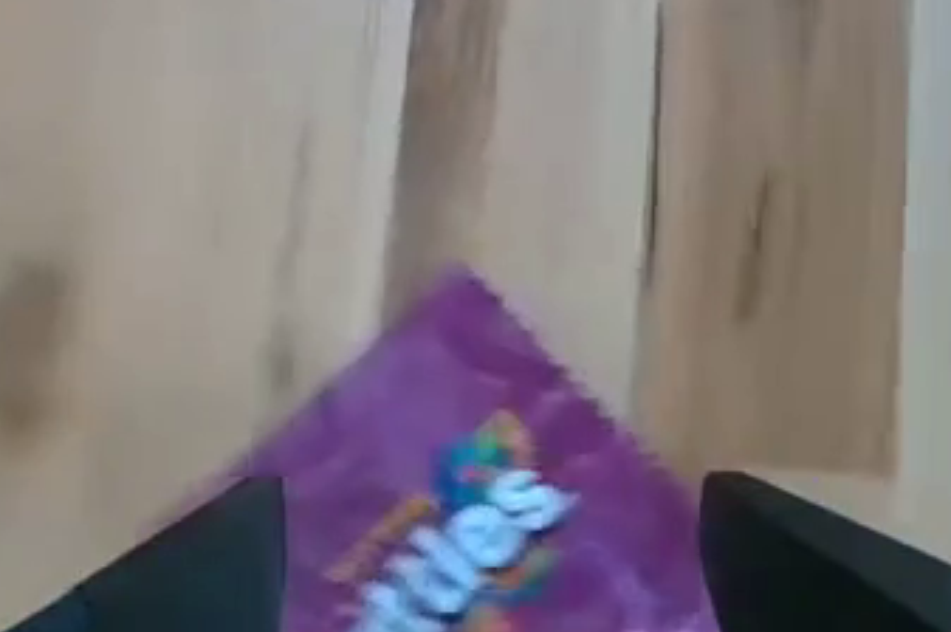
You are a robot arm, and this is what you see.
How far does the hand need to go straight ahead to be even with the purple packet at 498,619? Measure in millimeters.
Approx. 24 mm
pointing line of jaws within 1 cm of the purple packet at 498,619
No
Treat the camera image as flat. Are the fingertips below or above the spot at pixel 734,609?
Above
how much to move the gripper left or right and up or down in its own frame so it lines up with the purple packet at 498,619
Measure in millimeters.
Right 1 mm, down 33 mm
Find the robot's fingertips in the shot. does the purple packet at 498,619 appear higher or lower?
Lower
